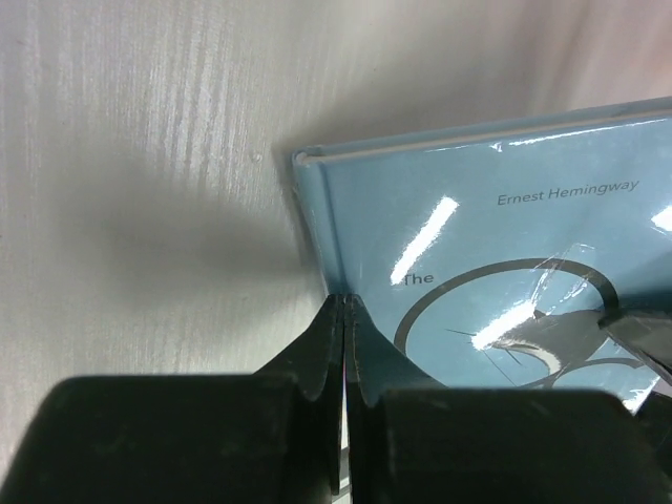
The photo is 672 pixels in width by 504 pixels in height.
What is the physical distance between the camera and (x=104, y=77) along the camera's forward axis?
84 mm

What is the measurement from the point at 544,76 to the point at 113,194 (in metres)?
0.193

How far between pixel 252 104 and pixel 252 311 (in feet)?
0.225

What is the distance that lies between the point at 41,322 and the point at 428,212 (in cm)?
10.8

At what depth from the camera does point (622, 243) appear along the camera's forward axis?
14.1cm

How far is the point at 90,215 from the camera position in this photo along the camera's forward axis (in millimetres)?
94

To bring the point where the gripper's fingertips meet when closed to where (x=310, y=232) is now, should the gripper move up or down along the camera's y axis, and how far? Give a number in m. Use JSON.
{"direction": "up", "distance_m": 0.026}

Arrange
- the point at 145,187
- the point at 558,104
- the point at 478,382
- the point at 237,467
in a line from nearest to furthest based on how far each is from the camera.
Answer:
1. the point at 237,467
2. the point at 145,187
3. the point at 478,382
4. the point at 558,104

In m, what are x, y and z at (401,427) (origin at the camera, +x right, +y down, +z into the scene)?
(0.005, 0.013, 0.031)

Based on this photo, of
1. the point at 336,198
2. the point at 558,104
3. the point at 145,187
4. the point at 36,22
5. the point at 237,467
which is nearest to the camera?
the point at 237,467

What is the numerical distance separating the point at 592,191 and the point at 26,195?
150mm

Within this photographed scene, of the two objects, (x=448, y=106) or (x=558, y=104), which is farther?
(x=558, y=104)

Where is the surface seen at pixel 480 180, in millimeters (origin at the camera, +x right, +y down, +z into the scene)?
(41, -22, 121)

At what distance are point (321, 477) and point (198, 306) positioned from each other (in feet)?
0.247

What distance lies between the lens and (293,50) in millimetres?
108

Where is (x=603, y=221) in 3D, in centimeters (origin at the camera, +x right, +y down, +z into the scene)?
(8.6, -1.0, 13.4)

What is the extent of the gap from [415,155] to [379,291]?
51 mm

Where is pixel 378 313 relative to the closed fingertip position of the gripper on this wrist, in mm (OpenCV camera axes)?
(13, 3, 2)

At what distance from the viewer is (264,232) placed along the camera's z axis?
0.129 m

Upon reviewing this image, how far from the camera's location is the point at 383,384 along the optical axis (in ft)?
0.238

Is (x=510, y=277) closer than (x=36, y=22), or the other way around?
(x=36, y=22)

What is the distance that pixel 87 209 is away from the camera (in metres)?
0.093

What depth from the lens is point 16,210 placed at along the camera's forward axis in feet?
0.277

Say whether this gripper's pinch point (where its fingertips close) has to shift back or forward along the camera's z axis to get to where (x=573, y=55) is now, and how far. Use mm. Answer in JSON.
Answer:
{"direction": "forward", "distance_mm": 53}

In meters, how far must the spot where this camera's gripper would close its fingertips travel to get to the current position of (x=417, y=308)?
0.027

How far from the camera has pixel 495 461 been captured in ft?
0.097

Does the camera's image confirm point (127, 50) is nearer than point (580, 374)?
Yes
